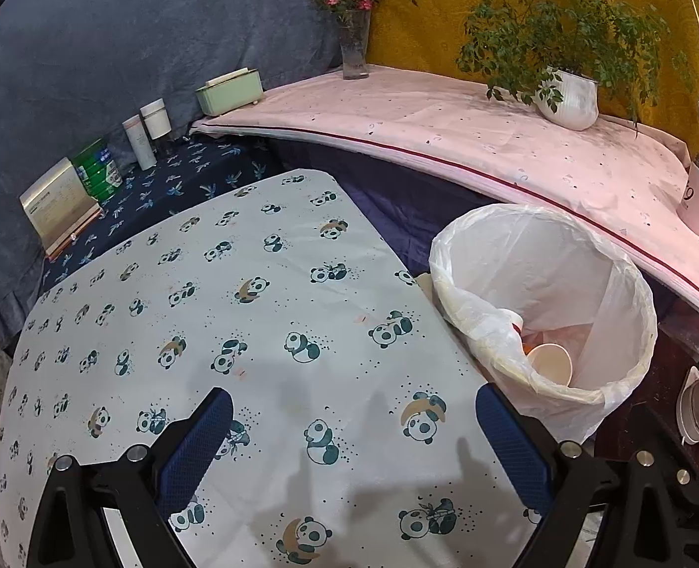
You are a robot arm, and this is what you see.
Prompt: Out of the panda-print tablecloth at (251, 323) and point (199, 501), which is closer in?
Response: Point (199, 501).

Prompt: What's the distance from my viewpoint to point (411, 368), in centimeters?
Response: 21.4 cm.

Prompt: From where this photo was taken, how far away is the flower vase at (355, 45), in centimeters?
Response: 86.1 cm.

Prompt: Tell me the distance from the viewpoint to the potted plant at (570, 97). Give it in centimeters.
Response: 43.2 cm.

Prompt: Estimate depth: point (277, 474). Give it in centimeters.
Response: 17.2 cm.

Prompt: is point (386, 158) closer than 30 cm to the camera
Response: No.

